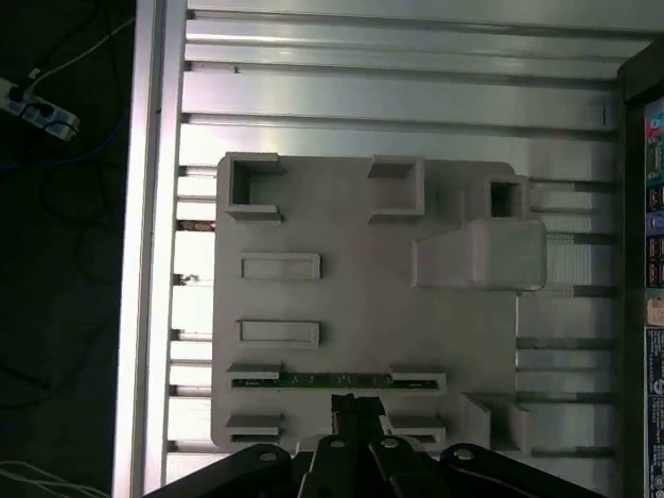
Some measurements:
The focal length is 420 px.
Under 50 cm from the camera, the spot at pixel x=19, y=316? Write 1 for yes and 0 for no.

0

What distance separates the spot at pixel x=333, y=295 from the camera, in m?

The camera is 0.298 m from the spot at pixel x=333, y=295.

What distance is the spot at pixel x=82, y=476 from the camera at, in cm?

The spot at pixel x=82, y=476 sits about 108.0 cm away.

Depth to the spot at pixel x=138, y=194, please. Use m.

That's 0.304 m.

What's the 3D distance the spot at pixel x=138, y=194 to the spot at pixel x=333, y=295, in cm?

approx 16.0 cm

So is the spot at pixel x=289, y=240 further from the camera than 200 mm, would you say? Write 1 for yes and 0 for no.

1

